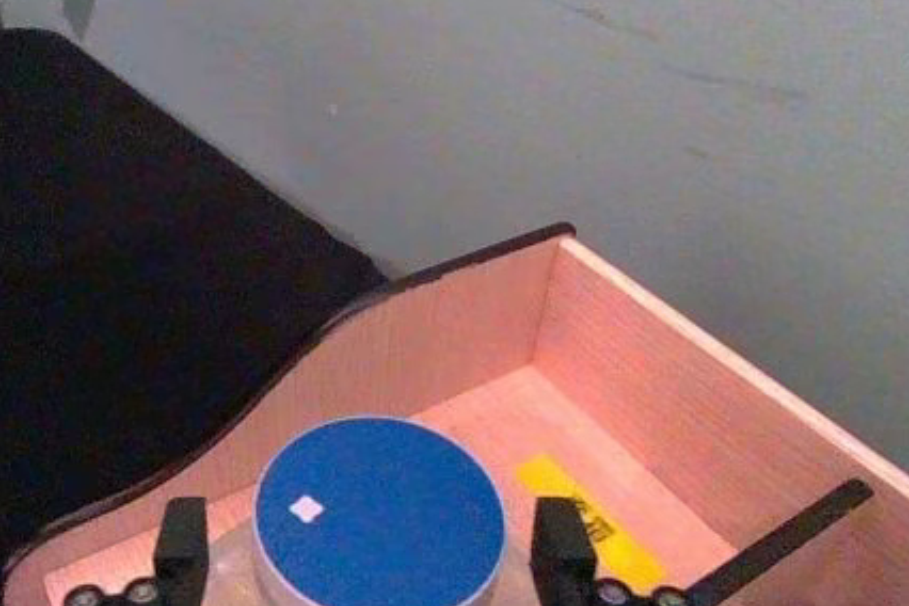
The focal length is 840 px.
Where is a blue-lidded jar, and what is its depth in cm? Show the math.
Pixel: (376, 547)
Endpoints: (254, 548), (504, 548)
Size in the image = 504 - 254 = 250 px
Actual size: about 4.4 cm
Depth = focal length * actual size / size in the image = 840 * 4.4 / 250 = 14.8 cm
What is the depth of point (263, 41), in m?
0.502
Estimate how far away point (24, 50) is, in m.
0.723
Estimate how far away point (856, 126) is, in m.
0.254
